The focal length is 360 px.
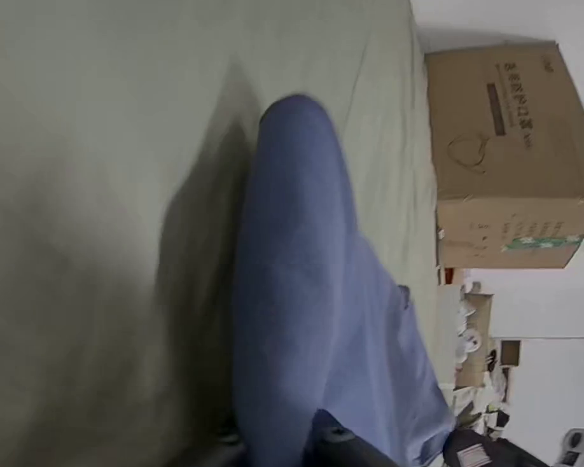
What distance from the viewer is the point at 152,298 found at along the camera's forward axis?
3.46 inches

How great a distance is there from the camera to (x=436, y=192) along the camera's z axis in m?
0.914

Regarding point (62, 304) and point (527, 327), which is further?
point (527, 327)

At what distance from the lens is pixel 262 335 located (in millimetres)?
92

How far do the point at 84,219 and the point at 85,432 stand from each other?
49 millimetres

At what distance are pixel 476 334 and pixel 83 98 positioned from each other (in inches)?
46.02

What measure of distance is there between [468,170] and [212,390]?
3.170 feet

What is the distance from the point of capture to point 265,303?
95 mm

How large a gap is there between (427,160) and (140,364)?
763mm

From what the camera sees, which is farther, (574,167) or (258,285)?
(574,167)

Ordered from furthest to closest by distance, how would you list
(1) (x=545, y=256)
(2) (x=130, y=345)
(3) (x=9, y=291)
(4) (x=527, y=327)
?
(4) (x=527, y=327)
(1) (x=545, y=256)
(2) (x=130, y=345)
(3) (x=9, y=291)

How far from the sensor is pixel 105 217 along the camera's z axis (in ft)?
0.244

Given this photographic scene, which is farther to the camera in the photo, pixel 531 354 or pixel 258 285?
pixel 531 354

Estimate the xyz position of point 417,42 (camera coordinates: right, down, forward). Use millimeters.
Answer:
(342, -527, 873)

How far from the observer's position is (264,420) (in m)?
0.082

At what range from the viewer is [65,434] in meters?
0.061

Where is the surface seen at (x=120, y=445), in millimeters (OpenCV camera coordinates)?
(-43, 53, 74)

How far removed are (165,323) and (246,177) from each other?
0.061 metres

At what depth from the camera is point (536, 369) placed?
7.453 ft

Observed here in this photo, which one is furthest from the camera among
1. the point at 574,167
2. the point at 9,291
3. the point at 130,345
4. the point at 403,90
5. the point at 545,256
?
the point at 545,256

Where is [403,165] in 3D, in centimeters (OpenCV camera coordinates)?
(13.2, -8.2, 41.7)

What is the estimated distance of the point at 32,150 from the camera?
0.190 feet

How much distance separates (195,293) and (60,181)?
0.052 metres
